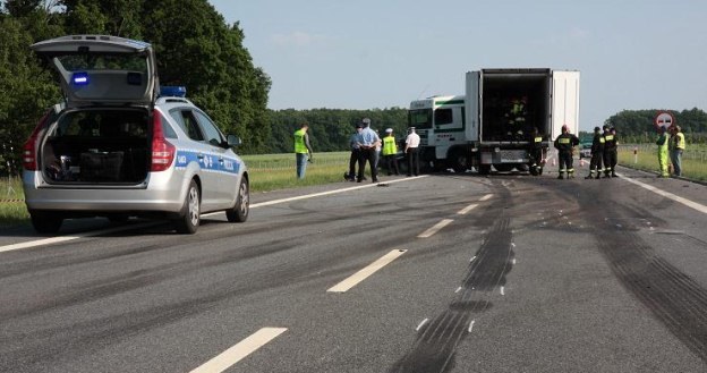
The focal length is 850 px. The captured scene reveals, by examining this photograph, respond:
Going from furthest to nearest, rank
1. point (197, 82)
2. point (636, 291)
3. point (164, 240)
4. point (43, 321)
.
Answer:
point (197, 82), point (164, 240), point (636, 291), point (43, 321)

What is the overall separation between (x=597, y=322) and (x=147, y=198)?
597cm

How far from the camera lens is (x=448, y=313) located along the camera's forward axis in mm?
5836

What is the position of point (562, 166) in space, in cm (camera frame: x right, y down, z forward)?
(678, -66, 2773)

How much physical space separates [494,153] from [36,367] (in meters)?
26.1

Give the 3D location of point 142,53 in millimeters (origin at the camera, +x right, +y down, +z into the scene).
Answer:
(-2598, -1630, 10508)

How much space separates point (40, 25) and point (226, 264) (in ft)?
137

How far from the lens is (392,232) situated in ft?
36.0

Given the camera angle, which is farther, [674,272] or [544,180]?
[544,180]

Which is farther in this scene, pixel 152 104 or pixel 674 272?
pixel 152 104

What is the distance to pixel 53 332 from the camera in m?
5.25

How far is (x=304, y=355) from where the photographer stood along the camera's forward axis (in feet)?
15.4

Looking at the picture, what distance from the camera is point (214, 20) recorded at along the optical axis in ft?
186

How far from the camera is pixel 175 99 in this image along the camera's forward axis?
11.2 metres

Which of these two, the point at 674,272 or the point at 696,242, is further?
the point at 696,242

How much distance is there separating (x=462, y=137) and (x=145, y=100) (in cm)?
2401

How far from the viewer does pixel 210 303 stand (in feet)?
20.3

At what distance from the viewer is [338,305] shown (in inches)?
241

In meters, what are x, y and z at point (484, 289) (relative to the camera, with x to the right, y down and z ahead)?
(1.04, 0.82, 6.78)

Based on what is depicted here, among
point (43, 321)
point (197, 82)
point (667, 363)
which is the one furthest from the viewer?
point (197, 82)

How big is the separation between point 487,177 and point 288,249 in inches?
815

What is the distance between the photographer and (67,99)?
35.2 feet

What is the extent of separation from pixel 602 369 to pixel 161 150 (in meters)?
6.78
